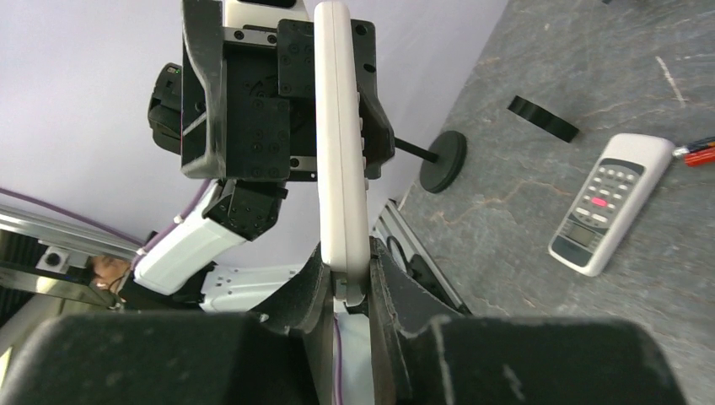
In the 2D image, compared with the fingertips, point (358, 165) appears higher.
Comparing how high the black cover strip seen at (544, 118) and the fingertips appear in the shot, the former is higher.
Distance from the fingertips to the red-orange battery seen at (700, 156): 30.2 centimeters.
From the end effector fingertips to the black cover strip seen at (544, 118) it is 32.6 centimeters.
